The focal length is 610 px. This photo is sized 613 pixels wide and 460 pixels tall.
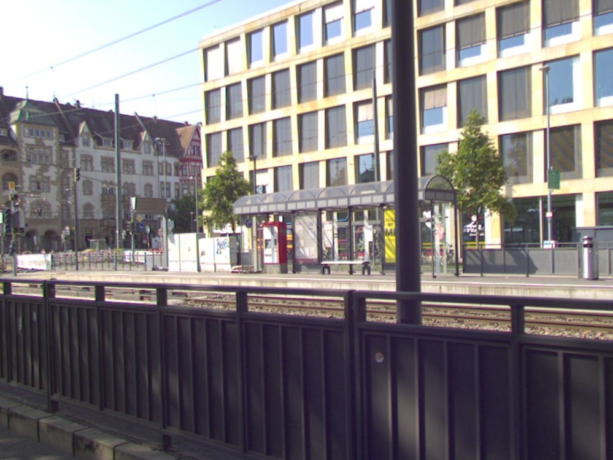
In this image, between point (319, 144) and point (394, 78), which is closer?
point (394, 78)

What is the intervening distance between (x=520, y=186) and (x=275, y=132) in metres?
20.9

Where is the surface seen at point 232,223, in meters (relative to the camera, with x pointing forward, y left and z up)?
(43.23, 5.15, 0.42)

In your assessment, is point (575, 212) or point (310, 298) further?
point (575, 212)

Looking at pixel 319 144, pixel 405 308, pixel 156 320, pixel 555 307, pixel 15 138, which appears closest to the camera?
pixel 156 320

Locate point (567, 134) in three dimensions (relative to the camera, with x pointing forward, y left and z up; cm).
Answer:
(3430, -1460, 515)

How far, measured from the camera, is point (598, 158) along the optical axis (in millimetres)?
33268

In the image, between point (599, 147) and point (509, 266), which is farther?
point (599, 147)

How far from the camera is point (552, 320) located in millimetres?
10235

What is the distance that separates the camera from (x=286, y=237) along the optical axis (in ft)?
76.6

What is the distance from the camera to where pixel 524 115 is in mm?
35895

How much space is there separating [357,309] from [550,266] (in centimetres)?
622

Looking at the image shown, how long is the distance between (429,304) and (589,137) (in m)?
23.4

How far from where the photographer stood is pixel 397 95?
2.63 meters

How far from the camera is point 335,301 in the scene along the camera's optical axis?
15.2 metres

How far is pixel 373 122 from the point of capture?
43.0 m

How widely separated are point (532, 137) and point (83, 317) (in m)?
31.2

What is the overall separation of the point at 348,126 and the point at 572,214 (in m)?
16.3

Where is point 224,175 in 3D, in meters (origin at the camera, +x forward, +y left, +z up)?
(43.14, 5.69, 3.65)

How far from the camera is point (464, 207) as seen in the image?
31.3 metres

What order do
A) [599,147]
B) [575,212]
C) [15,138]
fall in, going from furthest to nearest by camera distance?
1. [15,138]
2. [575,212]
3. [599,147]

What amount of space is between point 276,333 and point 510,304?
7.66 meters

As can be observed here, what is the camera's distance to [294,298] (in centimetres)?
1627
